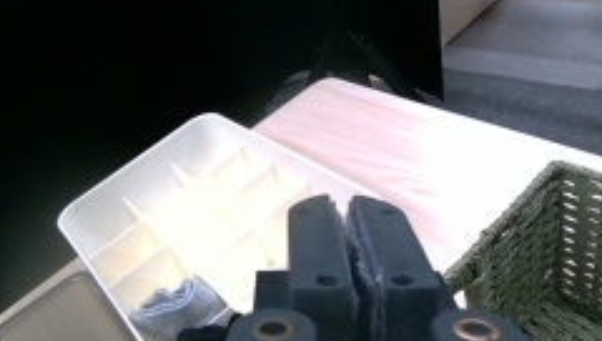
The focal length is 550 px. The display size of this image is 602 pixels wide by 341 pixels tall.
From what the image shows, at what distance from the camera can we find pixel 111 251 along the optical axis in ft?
1.68

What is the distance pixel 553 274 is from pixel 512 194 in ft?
0.38

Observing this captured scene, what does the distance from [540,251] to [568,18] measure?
180.8 cm

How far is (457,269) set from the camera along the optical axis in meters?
0.28

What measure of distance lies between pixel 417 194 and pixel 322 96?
0.787ft

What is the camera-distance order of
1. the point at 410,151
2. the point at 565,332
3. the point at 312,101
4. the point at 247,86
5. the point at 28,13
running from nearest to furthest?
the point at 565,332
the point at 410,151
the point at 312,101
the point at 28,13
the point at 247,86

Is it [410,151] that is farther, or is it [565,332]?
[410,151]

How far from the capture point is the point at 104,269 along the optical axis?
1.614ft

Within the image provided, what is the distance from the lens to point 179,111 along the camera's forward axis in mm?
1461

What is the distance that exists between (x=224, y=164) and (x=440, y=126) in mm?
229

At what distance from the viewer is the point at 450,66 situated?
75.04 inches

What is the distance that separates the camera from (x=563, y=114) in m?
1.52

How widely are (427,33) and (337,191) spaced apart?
3.613 ft

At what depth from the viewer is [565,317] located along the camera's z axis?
36.1cm

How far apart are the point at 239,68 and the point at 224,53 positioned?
2.65 inches

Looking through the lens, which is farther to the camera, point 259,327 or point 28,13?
point 28,13

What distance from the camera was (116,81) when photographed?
1.32 m

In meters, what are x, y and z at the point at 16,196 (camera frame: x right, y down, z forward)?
(-0.663, 0.061, 1.248)

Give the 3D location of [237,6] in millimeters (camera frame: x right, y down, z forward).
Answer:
(-171, -435, 1474)

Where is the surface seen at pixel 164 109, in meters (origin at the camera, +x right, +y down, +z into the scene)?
(-0.358, -0.159, 1.429)

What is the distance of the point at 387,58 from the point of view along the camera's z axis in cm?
161.2

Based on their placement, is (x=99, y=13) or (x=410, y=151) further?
(x=99, y=13)

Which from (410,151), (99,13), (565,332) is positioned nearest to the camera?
(565,332)
